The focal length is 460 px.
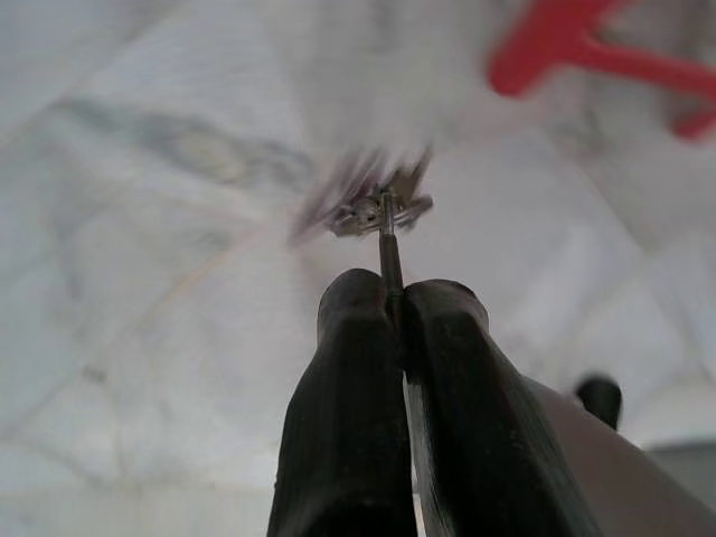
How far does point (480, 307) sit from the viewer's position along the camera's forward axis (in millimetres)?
86

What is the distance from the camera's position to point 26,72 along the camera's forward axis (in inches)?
32.14

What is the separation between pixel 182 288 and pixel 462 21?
24.73 inches

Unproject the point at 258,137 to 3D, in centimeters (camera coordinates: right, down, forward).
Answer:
(-14.8, -18.6, 64.9)

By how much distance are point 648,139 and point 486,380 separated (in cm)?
82.8

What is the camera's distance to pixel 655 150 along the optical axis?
0.718 m

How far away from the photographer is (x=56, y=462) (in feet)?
2.034

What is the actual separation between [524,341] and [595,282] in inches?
5.32

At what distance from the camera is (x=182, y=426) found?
24.58 inches

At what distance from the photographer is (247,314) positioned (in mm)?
636

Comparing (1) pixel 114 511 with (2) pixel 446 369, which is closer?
(2) pixel 446 369

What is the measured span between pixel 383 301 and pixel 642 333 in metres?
0.692

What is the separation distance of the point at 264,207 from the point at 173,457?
0.367 m

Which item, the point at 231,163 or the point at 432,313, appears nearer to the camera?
the point at 432,313

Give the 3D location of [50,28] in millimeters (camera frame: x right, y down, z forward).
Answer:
(-575, -440, 834)

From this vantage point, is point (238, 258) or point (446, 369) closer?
point (446, 369)

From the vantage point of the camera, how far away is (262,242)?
2.096 ft

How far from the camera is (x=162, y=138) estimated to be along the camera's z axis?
26.40 inches

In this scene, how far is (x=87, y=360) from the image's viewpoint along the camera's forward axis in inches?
24.76

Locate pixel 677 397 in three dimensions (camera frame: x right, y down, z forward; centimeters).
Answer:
(45.0, 18.7, 64.4)

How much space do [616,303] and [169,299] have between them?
63.5cm
